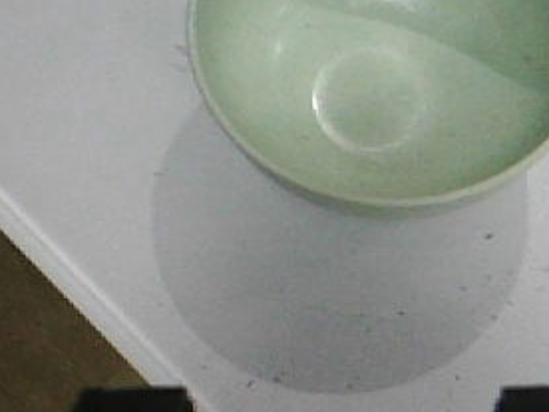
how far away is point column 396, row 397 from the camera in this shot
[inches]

about 13.0 in

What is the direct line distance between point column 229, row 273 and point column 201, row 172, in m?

about 0.041 m

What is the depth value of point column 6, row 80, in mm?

about 385 mm

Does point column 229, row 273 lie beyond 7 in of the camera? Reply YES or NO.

YES

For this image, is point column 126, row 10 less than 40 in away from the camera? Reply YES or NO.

YES

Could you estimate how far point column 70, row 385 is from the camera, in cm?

about 114.9 cm

